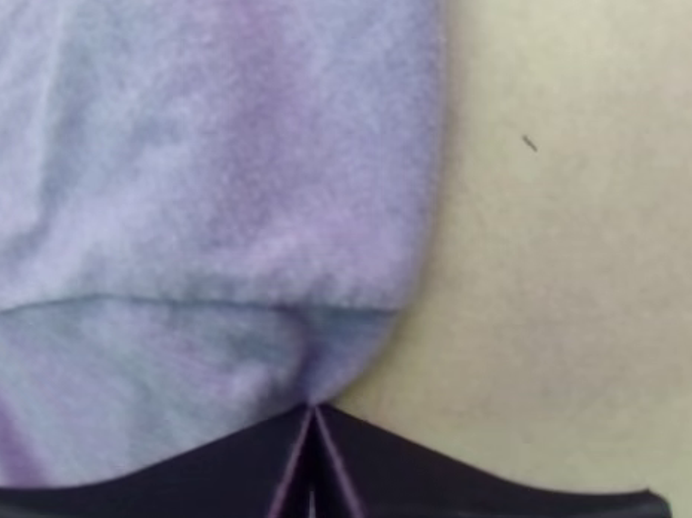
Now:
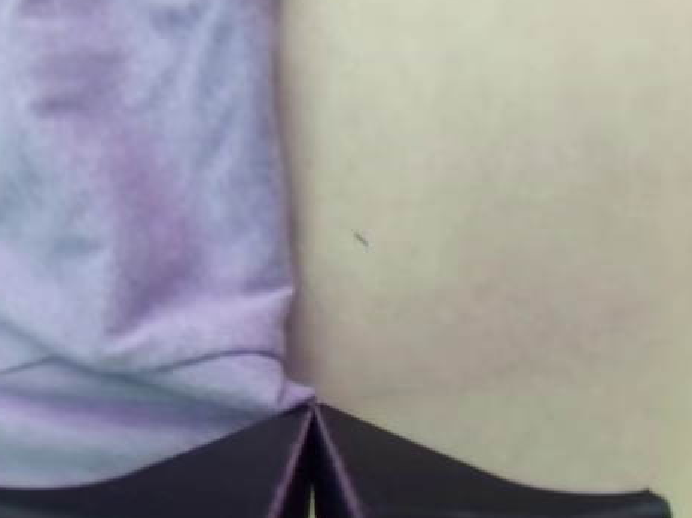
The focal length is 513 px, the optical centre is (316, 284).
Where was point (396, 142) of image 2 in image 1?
[568, 41]
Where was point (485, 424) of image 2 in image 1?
[636, 364]
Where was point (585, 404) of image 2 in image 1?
out of view
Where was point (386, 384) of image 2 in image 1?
[542, 313]
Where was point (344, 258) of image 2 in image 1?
[510, 162]
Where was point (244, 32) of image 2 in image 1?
out of view
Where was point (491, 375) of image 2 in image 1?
[648, 309]
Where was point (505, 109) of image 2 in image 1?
[671, 27]
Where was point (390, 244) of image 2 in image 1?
[560, 152]
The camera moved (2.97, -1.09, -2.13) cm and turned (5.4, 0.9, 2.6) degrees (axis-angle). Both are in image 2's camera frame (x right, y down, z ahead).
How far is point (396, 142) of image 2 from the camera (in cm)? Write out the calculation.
In image 1: (568, 41)
Lens distortion: too large to triangulate
Estimated depth ~ 11.4 cm
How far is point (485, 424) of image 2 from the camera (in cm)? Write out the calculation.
In image 1: (636, 364)
Lens distortion: too large to triangulate
Estimated depth ~ 12.0 cm
